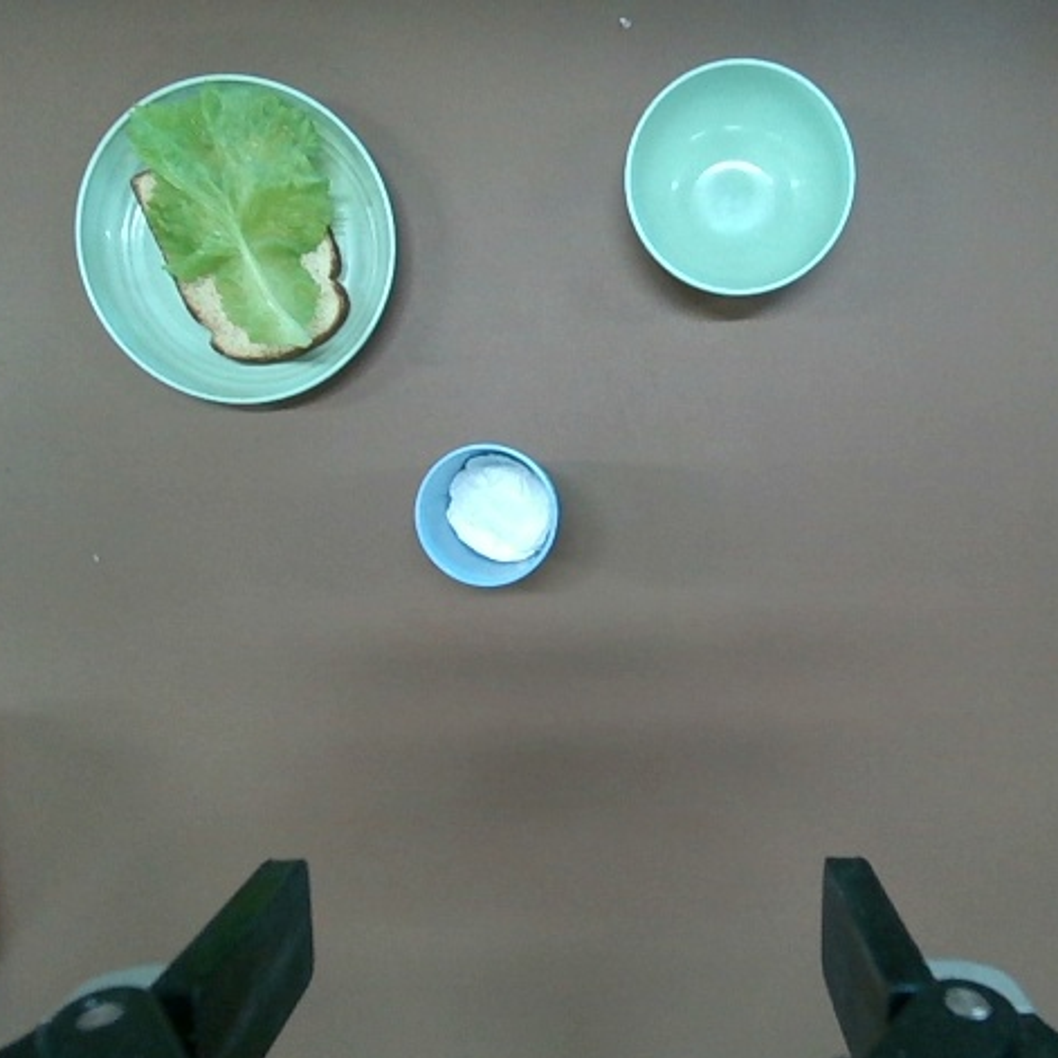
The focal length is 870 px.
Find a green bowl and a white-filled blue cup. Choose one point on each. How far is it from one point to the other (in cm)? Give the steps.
Green bowl: at (740, 180), depth ≈ 54.7 cm
White-filled blue cup: at (475, 571), depth ≈ 52.0 cm
Offset in the image plane ≈ 29.5 cm
Depth offset = 54.7 − 52.0 = 2.7 cm
Straight-line distance = √(offset in the image plane² + depth offset²) = √(29.5² + 2.7²) = 29.6 cm
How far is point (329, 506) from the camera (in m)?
0.584
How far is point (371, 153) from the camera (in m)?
0.559
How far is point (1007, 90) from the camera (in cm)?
55.4
